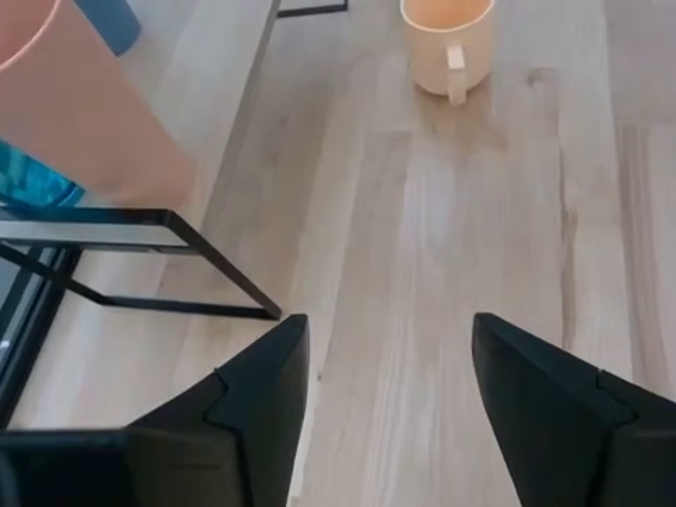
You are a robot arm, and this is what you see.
1. how far away is pixel (548,78) from the camera in this shot
about 45.5cm
2. What's the depth of pixel (589,104) in this frame?
about 43.0cm
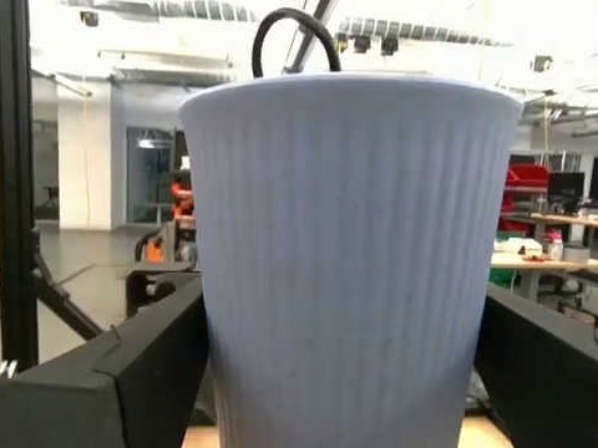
3. how far away is pixel (503,337) from the camera in this shot
about 8.5cm
4. What's the depth of pixel (158,138) in this frame?
about 557.1cm
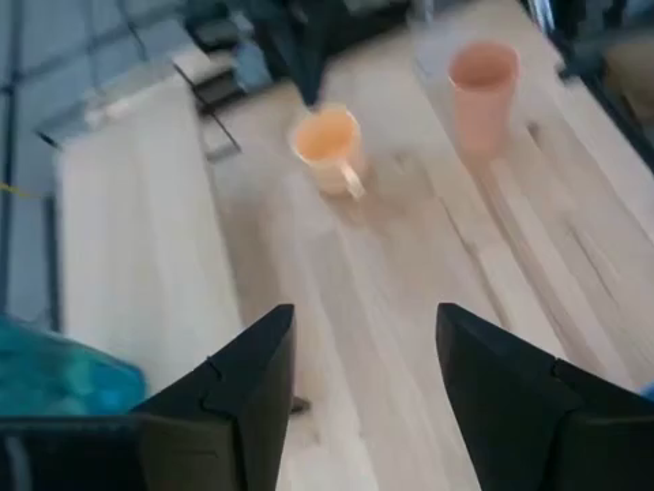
5. how far away is pixel (286,319) from the camera in this shot
about 9.5cm
6. What's the depth of pixel (617,167) in this frame?
about 52.6cm
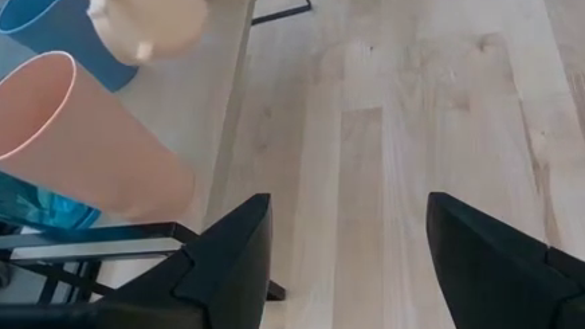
7. how far away is pixel (132,78) from the camera in this shot
about 45.1cm
8. What's the depth of pixel (43,39) in this frame?
about 37.3cm
